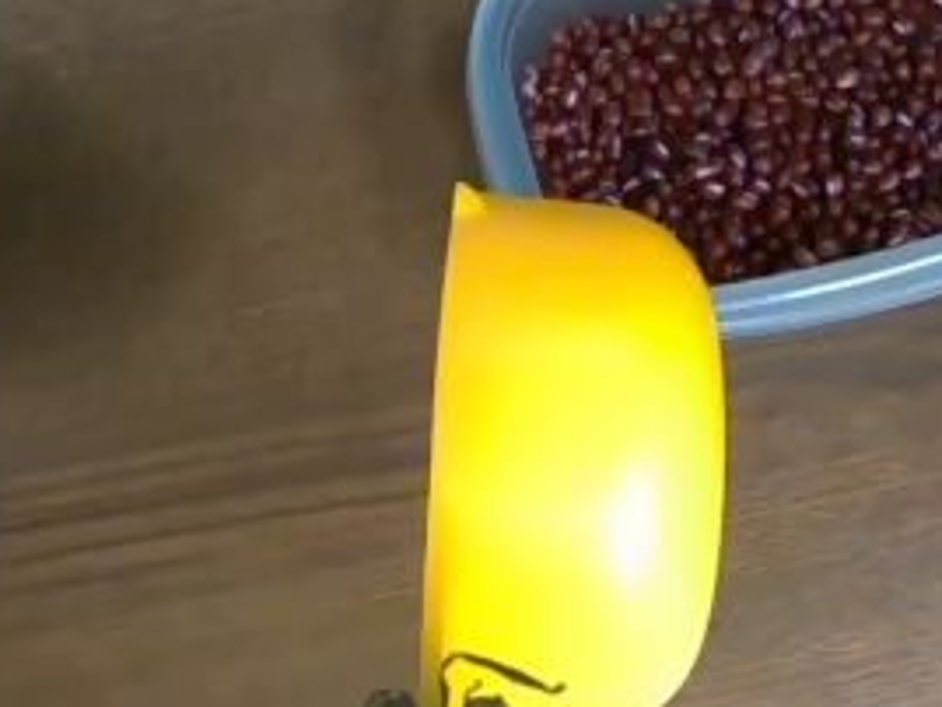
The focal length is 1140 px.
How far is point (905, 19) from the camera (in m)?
0.310
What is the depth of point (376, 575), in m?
0.335
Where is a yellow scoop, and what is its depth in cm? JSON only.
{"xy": [579, 355], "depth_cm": 10.2}
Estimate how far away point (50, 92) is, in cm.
38.6
